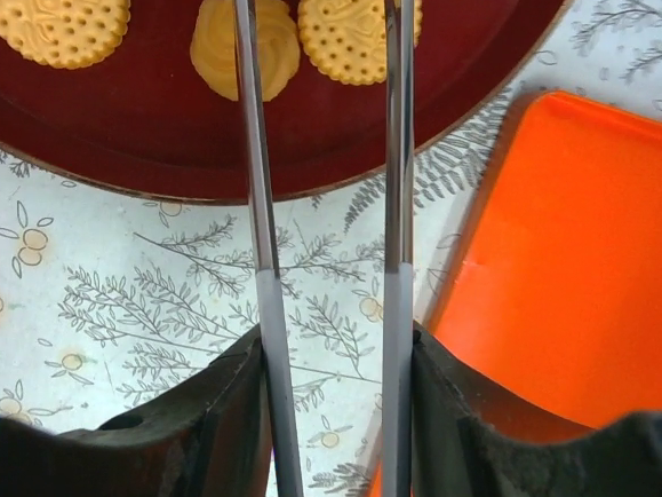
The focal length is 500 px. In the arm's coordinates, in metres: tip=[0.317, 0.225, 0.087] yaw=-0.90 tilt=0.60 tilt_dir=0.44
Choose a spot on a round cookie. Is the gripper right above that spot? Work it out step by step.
Round cookie: at (63, 26)
Spot straight below the gripper: (312, 257)
Error right in the picture ≈ -0.088 m
Error up in the picture ≈ 0.094 m
Picture right, in the arm's axes = (cos(yaw), sin(yaw)) = (cos(-0.90), sin(-0.90)) = (0.622, -0.783)
Picture up, in the arm's axes = (-sin(yaw), cos(yaw)) = (0.783, 0.622)
Move = error right · picture right + error up · picture up = -0.088 · (0.622, -0.783) + 0.094 · (0.783, 0.622) = (0.019, 0.127) m
Target = tip + move = (0.317, 0.225) + (0.019, 0.127) = (0.336, 0.352) m
Distance to move = √(0.019² + 0.127²) = 0.128 m
Lined up (within 0.02 m)? 0.128 ≥ 0.02, so no
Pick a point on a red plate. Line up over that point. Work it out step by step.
Red plate: at (124, 121)
Spot straight below the gripper: (312, 257)
Error right in the picture ≈ -0.074 m
Error up in the picture ≈ 0.061 m
Picture right, in the arm's axes = (cos(yaw), sin(yaw)) = (cos(-0.90), sin(-0.90)) = (0.622, -0.783)
Picture up, in the arm's axes = (-sin(yaw), cos(yaw)) = (0.783, 0.622)
Move = error right · picture right + error up · picture up = -0.074 · (0.622, -0.783) + 0.061 · (0.783, 0.622) = (0.002, 0.096) m
Target = tip + move = (0.317, 0.225) + (0.002, 0.096) = (0.319, 0.321) m
Distance to move = √(0.002² + 0.096²) = 0.096 m
Lined up to begin with (within 0.02 m)? 0.096 ≥ 0.02, so no
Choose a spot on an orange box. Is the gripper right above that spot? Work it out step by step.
Orange box: at (635, 275)
Spot straight below the gripper: (312, 257)
Error right in the picture ≈ 0.172 m
Error up in the picture ≈ -0.019 m
Picture right, in the arm's axes = (cos(yaw), sin(yaw)) = (cos(-0.90), sin(-0.90)) = (0.622, -0.783)
Picture up, in the arm's axes = (-sin(yaw), cos(yaw)) = (0.783, 0.622)
Move = error right · picture right + error up · picture up = 0.172 · (0.622, -0.783) + (-0.019) · (0.783, 0.622) = (0.092, -0.146) m
Target = tip + move = (0.317, 0.225) + (0.092, -0.146) = (0.409, 0.079) m
Distance to move = √(0.092² + (-0.146)²) = 0.173 m
Lined up (within 0.02 m)? 0.173 ≥ 0.02, so no
